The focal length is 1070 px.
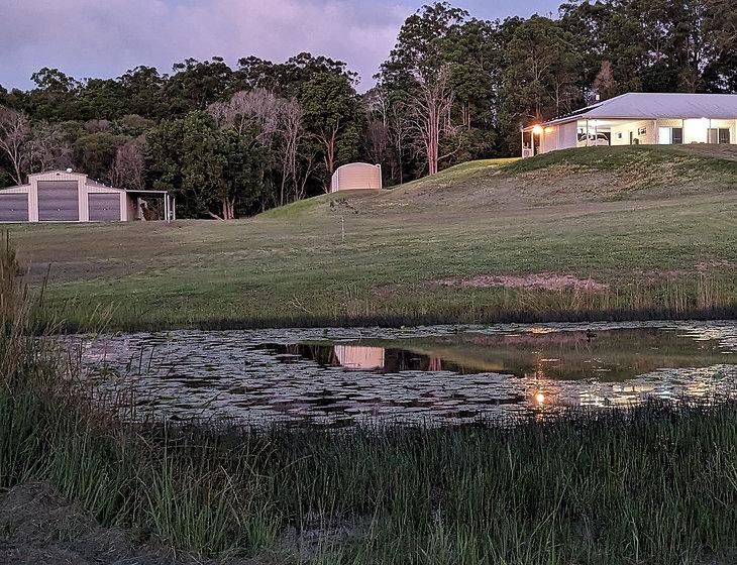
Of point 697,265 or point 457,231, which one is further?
point 457,231

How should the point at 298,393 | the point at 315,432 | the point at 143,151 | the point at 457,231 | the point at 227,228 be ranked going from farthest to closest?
1. the point at 143,151
2. the point at 227,228
3. the point at 457,231
4. the point at 298,393
5. the point at 315,432

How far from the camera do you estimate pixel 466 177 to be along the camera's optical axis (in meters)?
63.2

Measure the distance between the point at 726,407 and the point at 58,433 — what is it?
556 centimetres

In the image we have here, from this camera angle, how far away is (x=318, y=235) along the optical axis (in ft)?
138

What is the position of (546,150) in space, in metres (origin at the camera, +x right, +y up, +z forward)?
(12.07, 8.92, 72.69)

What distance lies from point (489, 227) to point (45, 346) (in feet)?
104

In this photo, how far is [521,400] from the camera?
11695 mm

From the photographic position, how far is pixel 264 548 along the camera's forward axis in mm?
5855

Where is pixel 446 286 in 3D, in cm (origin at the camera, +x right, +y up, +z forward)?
(182, -8, 2502)

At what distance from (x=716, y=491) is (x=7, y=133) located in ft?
249

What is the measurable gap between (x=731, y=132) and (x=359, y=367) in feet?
190

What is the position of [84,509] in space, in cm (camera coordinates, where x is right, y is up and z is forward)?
(-169, -134, 637)

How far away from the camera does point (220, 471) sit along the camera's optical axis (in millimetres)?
7059

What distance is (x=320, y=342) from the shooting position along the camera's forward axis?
706 inches

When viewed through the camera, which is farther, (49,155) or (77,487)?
(49,155)

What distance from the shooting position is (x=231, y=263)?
33.3 m

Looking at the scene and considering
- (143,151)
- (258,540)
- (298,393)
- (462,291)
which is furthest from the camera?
(143,151)

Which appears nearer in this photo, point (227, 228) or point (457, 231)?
point (457, 231)

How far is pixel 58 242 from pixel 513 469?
39736 millimetres

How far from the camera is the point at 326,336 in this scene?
18.6 metres

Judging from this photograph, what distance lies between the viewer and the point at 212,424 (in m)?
9.64

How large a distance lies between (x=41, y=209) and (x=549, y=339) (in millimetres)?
52368
